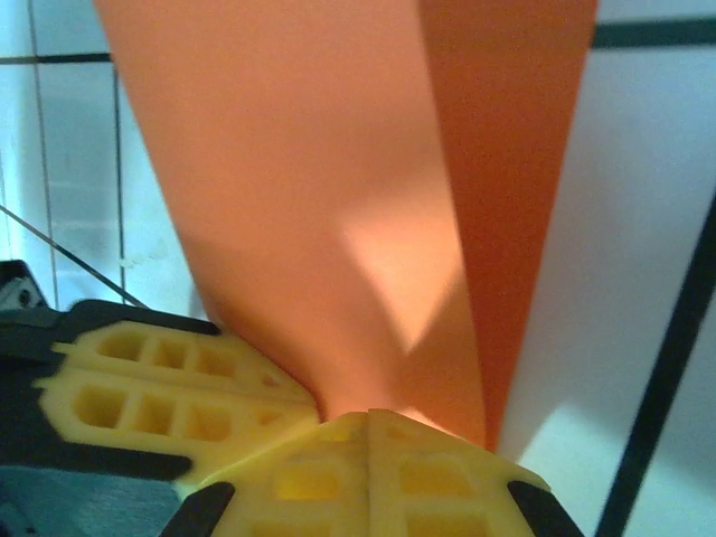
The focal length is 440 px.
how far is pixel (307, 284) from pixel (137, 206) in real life Around 105 mm.
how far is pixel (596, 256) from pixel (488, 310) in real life Around 21 mm.
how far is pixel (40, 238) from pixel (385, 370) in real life Around 272 mm.
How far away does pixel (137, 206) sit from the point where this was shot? Around 179 mm.
